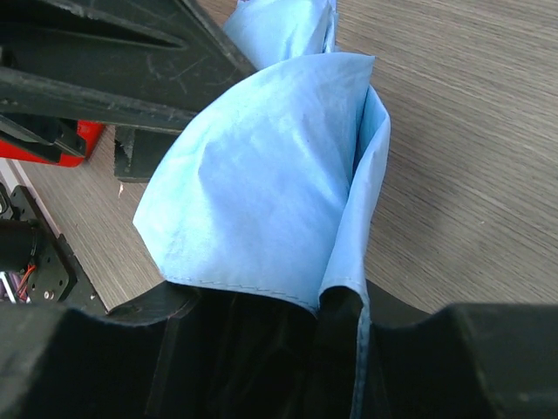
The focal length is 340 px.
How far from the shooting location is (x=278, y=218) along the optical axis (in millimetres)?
95

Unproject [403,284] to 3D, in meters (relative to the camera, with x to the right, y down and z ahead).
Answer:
(0.077, 0.047, 0.214)

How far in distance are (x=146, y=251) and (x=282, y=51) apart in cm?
27.1

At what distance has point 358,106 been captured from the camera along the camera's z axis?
0.122 meters

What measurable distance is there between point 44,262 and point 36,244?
0.025m

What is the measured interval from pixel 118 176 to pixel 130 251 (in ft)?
0.584

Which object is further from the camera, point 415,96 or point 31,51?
point 415,96

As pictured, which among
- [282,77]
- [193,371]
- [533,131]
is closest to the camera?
[193,371]

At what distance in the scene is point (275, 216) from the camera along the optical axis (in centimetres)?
9.5

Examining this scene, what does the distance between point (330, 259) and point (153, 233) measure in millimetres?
48

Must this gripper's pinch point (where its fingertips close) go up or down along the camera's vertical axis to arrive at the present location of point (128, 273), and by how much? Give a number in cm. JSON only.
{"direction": "down", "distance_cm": 4.6}

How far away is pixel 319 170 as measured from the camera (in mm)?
100

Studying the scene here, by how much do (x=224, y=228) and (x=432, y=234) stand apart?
6.43 inches

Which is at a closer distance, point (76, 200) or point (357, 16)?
point (357, 16)

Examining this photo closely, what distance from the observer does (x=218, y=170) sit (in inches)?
3.61

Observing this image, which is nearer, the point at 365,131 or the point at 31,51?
the point at 31,51

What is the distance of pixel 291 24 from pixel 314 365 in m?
0.108

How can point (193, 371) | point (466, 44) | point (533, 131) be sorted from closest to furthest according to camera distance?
1. point (193, 371)
2. point (533, 131)
3. point (466, 44)

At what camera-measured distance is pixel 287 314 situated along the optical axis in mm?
99

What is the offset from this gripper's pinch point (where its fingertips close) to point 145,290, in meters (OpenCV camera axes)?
(-0.126, 0.059, 0.174)

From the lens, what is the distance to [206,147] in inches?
3.59

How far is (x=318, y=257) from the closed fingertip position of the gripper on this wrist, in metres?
0.056

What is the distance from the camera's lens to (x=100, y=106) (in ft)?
0.280

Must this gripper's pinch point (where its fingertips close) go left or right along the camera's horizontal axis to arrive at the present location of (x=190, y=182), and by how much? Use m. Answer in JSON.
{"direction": "left", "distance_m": 0.021}

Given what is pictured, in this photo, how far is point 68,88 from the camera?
3.18 inches

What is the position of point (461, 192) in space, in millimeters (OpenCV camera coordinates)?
(110, -10, 207)

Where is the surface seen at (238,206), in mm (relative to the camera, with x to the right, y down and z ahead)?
(-11, -1, 92)
